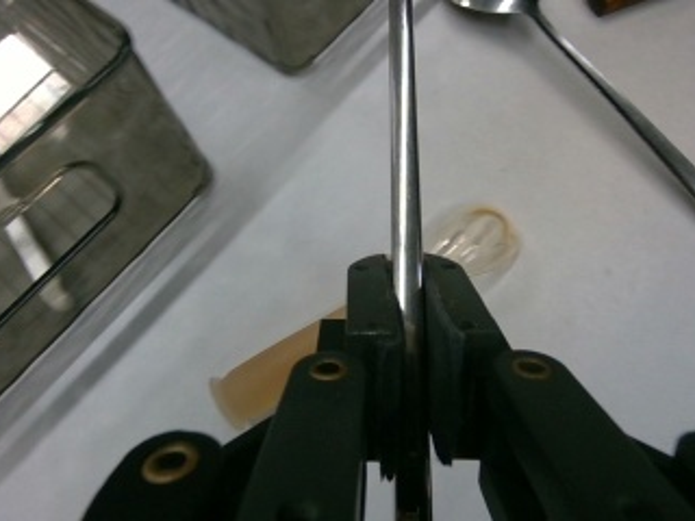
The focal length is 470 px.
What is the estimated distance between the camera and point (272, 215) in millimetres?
197

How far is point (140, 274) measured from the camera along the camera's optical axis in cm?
19.3

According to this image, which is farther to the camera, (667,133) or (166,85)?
(166,85)

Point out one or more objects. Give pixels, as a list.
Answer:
- thin metal rod (402, 163)

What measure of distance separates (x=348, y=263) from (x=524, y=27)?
140mm

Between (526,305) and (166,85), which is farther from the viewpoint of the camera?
(166,85)

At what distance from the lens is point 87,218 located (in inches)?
7.84

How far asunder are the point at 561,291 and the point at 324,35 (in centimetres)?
15.0

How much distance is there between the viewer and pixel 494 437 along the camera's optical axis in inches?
2.63

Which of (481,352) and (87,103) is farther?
(87,103)

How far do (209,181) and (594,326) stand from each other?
0.164m

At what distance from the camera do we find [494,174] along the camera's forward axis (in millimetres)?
194

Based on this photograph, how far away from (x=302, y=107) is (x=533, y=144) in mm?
102

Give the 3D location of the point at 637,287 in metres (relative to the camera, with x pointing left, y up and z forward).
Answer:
(-0.109, -0.010, 0.173)

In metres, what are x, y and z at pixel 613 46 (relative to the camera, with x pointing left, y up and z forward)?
(-0.120, 0.097, 0.208)

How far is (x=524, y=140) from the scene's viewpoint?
0.197 metres

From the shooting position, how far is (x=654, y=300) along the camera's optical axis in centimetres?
17.1

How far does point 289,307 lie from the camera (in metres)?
0.184
